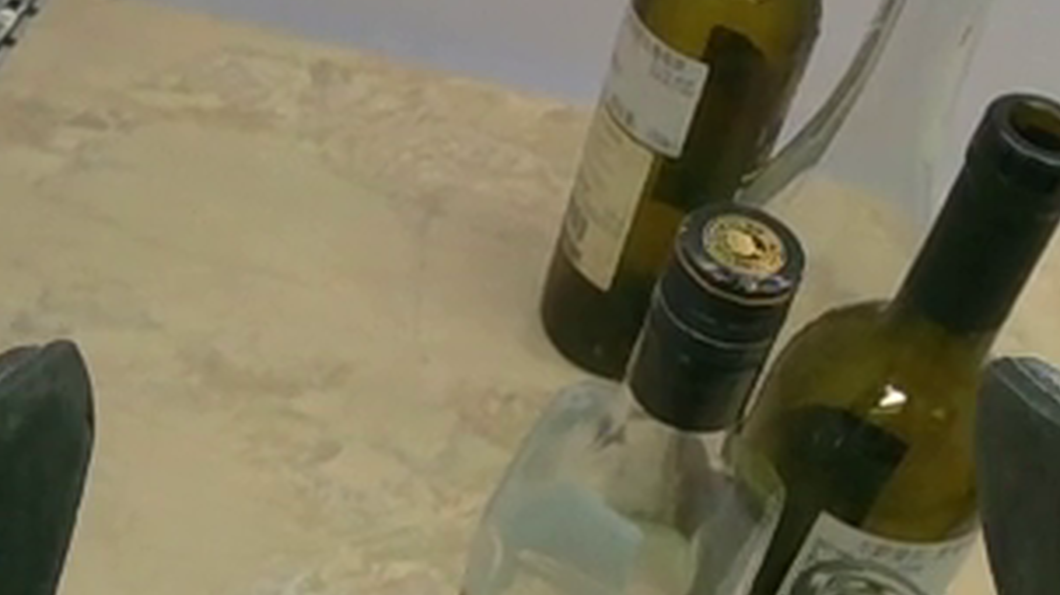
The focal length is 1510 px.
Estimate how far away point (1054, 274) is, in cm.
80.7
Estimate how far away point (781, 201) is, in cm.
51.1
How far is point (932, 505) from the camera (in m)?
0.408
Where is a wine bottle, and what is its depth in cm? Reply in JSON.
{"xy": [722, 5], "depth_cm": 56.5}
